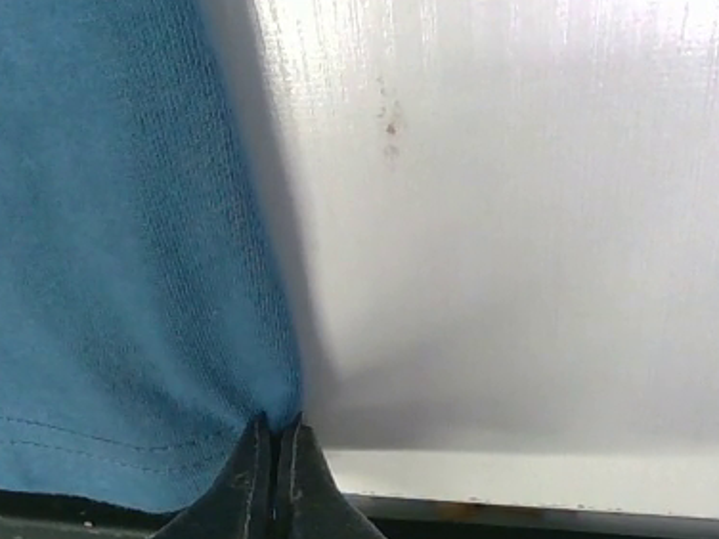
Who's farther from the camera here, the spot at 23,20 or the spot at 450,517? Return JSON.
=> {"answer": "spot at 450,517"}
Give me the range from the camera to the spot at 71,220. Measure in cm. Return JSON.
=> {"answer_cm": 12.1}
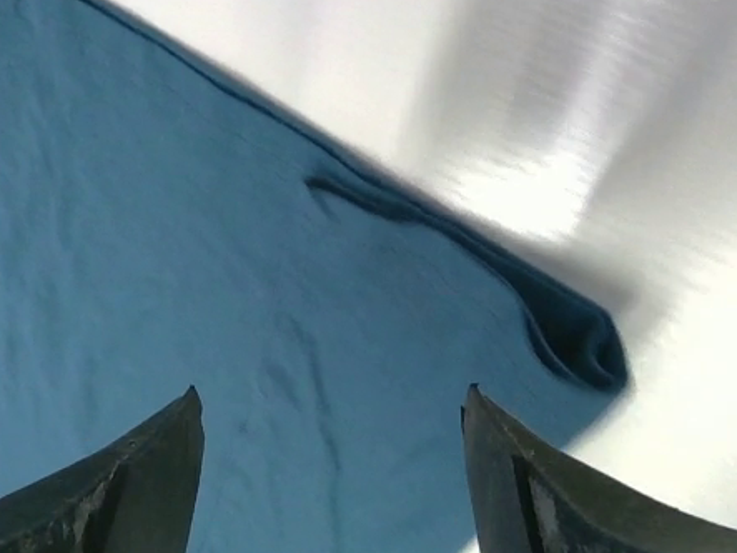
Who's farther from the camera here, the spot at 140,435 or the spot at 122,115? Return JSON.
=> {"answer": "spot at 122,115"}
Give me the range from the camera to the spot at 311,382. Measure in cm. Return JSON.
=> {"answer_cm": 26.1}
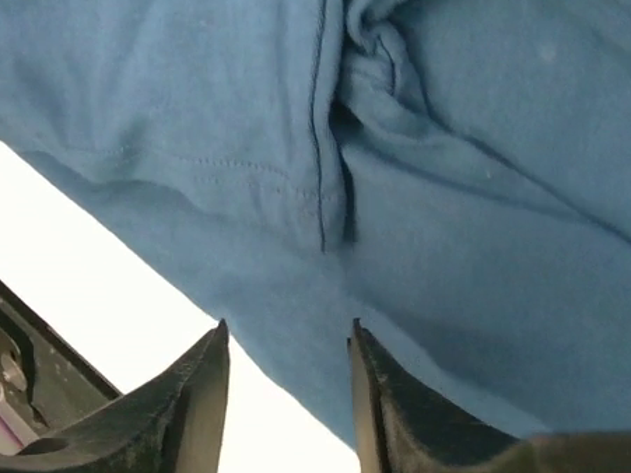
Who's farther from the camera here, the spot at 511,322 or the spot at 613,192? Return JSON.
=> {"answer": "spot at 511,322"}
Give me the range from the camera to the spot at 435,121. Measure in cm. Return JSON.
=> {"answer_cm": 13.5}
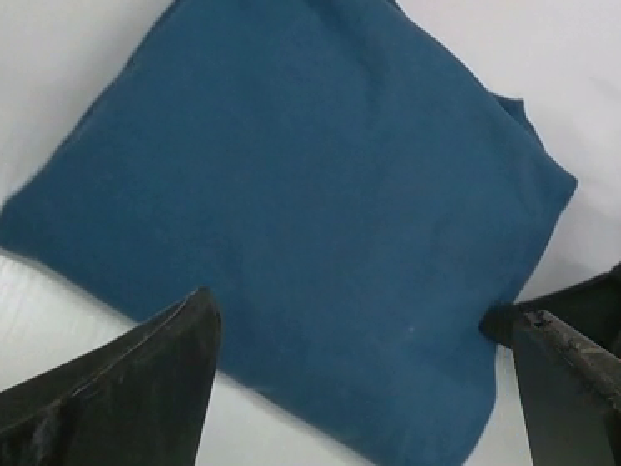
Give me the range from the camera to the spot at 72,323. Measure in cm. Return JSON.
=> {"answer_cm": 30.7}
